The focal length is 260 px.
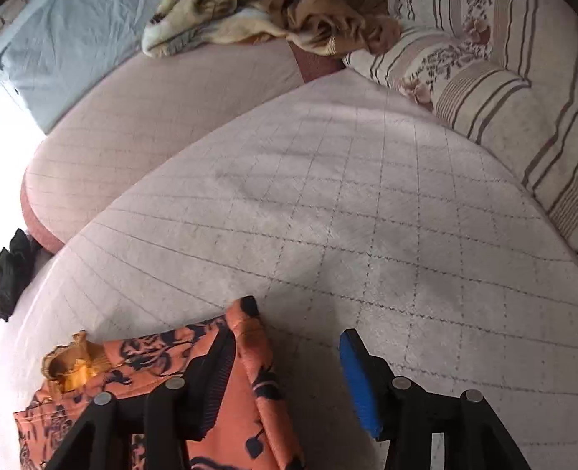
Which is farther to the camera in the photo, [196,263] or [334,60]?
[334,60]

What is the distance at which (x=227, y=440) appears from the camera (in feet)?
0.36

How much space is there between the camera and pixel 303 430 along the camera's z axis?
0.12 m

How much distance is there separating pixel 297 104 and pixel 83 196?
0.45 metres

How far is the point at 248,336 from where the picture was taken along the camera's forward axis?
0.14 m

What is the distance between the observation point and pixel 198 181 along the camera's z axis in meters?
0.31

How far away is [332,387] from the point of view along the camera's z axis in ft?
0.45

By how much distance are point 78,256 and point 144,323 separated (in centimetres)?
27.0

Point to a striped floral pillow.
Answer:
(508,75)

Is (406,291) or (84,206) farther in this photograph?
(84,206)

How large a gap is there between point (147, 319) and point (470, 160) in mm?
357

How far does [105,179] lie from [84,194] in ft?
0.20

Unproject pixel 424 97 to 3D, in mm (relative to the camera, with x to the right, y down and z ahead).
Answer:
(163, -173, 249)

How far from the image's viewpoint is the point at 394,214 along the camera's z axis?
0.639 feet

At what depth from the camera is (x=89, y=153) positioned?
14.47 inches

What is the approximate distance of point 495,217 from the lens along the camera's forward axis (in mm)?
164

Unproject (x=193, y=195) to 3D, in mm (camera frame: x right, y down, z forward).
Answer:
(-115, -50, 296)

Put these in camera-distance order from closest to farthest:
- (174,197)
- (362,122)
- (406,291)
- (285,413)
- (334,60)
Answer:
(285,413) → (406,291) → (362,122) → (174,197) → (334,60)
